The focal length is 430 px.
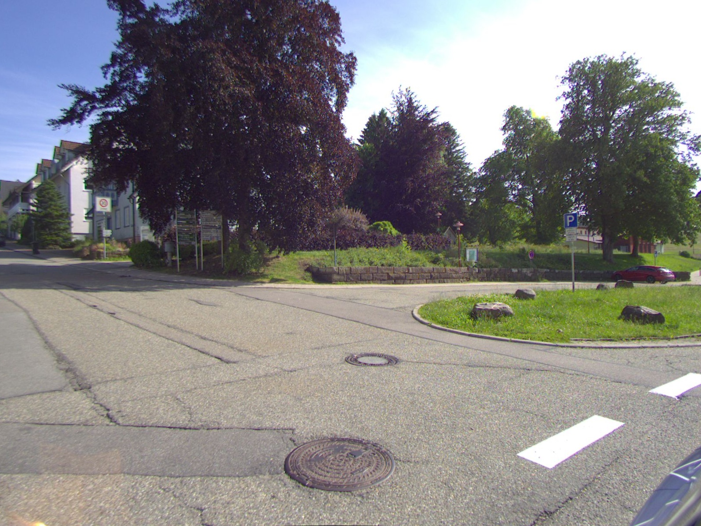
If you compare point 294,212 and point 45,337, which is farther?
point 294,212

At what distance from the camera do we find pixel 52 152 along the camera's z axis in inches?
1814

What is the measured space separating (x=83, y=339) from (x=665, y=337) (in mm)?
10694

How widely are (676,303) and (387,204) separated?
2069 inches

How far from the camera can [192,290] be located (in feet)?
46.9

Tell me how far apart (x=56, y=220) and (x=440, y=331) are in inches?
1770

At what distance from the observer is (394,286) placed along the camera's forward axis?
754 inches

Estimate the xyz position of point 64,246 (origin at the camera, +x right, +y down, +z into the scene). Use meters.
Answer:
(-27.38, -1.52, 40.58)

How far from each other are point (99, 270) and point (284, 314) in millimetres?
14144

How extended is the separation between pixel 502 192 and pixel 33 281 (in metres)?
64.6

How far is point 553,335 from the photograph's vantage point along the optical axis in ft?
28.1

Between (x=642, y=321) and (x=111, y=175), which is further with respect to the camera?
(x=111, y=175)

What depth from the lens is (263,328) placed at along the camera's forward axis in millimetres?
8420

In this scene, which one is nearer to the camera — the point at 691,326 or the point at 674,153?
the point at 691,326

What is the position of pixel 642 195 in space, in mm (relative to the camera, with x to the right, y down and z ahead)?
(26372, -5857, 40245)

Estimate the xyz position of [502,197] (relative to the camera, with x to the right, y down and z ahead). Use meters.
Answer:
(24.62, -10.32, 71.63)

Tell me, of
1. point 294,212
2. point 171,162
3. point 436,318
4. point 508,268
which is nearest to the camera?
point 436,318

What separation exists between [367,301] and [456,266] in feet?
53.0

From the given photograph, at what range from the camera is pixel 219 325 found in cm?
854

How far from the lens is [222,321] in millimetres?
8921

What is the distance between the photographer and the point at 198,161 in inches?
659

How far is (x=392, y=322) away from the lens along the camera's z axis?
31.5 feet

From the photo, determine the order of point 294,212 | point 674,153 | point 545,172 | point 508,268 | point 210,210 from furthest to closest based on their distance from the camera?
1. point 545,172
2. point 674,153
3. point 508,268
4. point 210,210
5. point 294,212
